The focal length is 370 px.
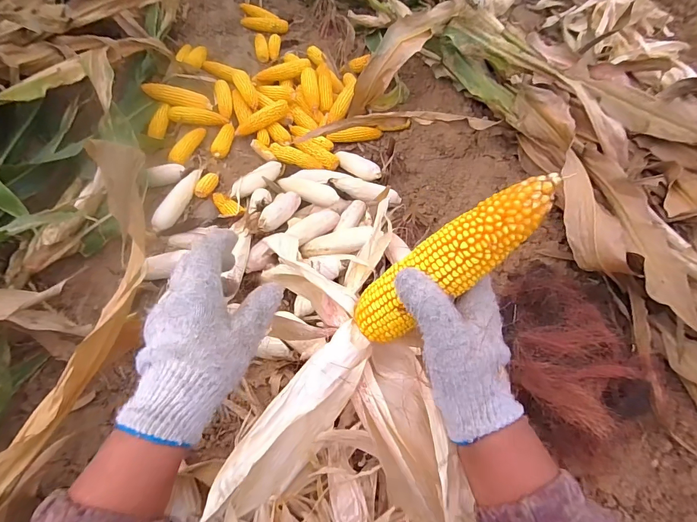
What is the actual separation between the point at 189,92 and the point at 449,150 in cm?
89.6

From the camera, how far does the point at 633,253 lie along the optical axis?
0.708m

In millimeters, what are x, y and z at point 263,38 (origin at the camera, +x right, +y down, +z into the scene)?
(-354, -927, 1556)

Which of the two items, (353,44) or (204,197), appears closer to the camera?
(204,197)

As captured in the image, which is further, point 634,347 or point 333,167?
point 333,167

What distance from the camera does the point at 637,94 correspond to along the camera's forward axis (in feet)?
3.273

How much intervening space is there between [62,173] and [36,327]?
0.462 m

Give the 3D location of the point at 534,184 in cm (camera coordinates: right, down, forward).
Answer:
(13.3, -5.5, 26.8)

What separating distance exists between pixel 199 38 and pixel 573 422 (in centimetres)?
181.4

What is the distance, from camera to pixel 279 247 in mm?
386

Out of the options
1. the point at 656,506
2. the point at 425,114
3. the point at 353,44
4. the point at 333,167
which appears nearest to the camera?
the point at 656,506

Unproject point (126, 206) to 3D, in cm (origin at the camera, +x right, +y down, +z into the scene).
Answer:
(-27.5, -6.7, 46.4)

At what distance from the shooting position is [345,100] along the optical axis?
49.77 inches

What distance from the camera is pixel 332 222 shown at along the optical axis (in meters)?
0.992

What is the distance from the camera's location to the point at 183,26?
158.2 cm

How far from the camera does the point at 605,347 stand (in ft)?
2.236

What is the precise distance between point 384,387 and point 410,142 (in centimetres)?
103.3

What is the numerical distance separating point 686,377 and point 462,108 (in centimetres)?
92.7

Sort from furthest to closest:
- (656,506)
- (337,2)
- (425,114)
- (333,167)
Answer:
1. (337,2)
2. (333,167)
3. (425,114)
4. (656,506)

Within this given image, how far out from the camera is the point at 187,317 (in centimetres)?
29.1

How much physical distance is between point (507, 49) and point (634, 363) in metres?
0.865

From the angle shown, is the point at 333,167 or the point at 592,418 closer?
the point at 592,418

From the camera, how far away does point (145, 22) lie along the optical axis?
4.592 feet
